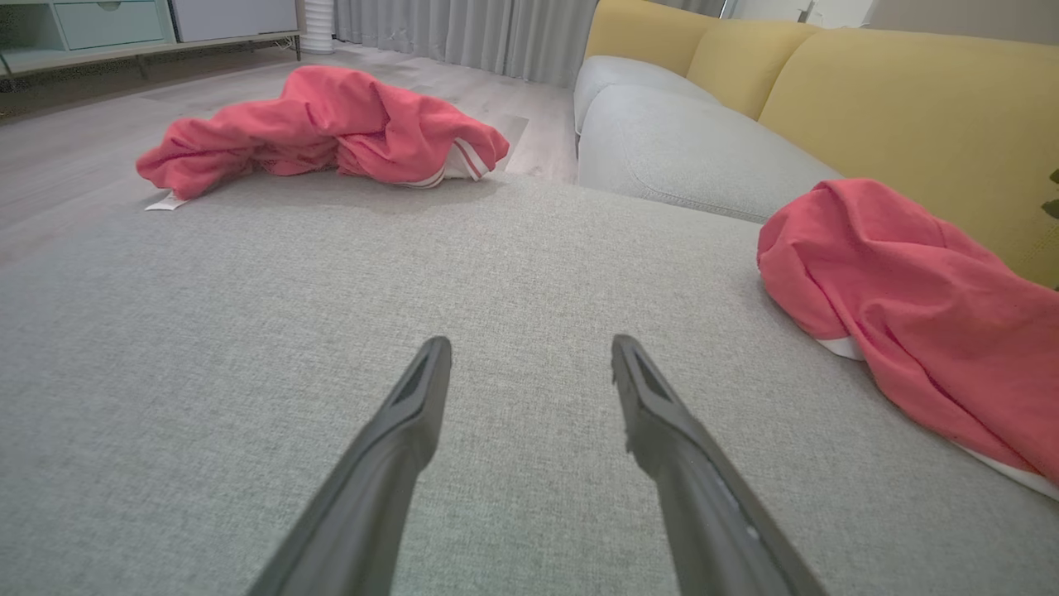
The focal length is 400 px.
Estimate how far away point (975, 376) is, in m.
0.20
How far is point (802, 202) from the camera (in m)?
0.25
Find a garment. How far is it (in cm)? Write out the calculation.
Pixel: (351, 122)
Endpoints: (318, 66), (323, 168)
Apparent size = sqrt((323 - 318)^2 + (168 - 66)^2) = 102 px
True size: about 7.9 cm
Depth = focal length * true size / apparent size = 400 * 7.9 / 102 = 31.0 cm
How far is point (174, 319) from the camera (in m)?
0.20
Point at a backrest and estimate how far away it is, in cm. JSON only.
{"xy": [921, 110], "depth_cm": 77.5}
